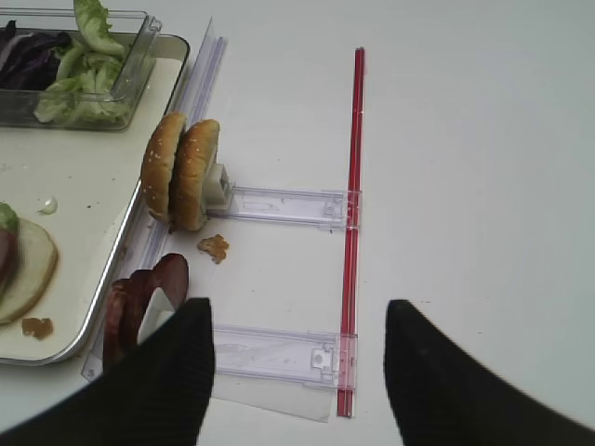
Prompt: What depth does the camera see the spot at (226,252) at? Use meters. Reply in plain English.
Response: Roughly 0.368m from the viewpoint.

Prompt: Does the crumb at (215,247) appear closer to the camera than the spot at (90,81) in this picture? Return a boolean.
Response: true

Prompt: What's the range from the camera to the spot at (486,98)? Use meters. Reply in plain English.
Response: Looks like 0.469m.

